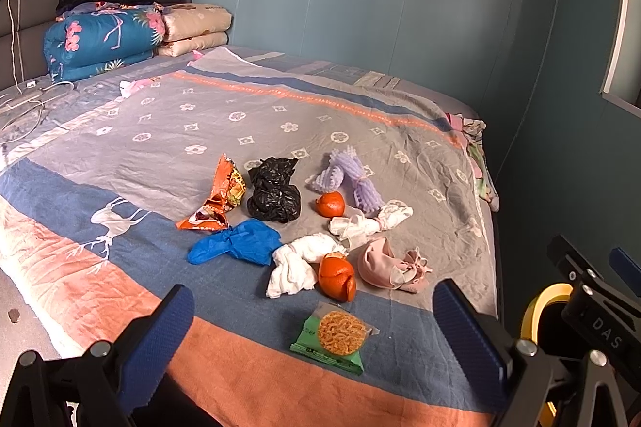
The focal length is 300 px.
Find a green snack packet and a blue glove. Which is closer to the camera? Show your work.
Green snack packet: at (306, 343), depth ≈ 27.2 cm
Blue glove: at (252, 241), depth ≈ 38.7 cm
Compare the depths: 27.2 < 38.7
Closer to the camera: green snack packet
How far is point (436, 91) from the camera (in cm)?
158.0
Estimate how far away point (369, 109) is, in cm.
89.2
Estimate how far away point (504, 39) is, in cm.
123.5
